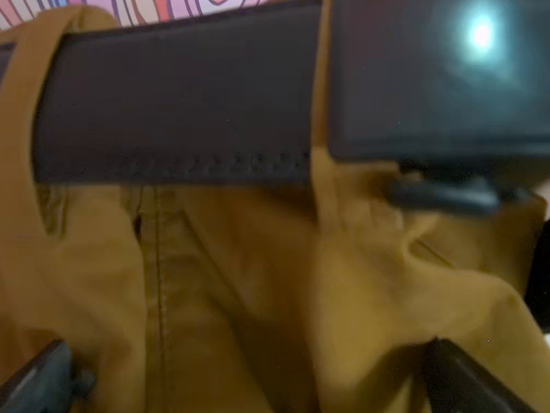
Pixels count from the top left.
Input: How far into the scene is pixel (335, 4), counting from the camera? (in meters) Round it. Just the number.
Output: 0.06
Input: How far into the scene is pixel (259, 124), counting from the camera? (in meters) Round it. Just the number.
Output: 0.06
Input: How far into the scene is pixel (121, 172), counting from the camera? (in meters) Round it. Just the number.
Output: 0.07
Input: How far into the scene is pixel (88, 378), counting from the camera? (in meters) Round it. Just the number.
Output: 0.10
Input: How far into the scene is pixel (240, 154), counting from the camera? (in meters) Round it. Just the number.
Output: 0.06
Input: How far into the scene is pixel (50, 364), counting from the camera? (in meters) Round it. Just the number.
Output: 0.09
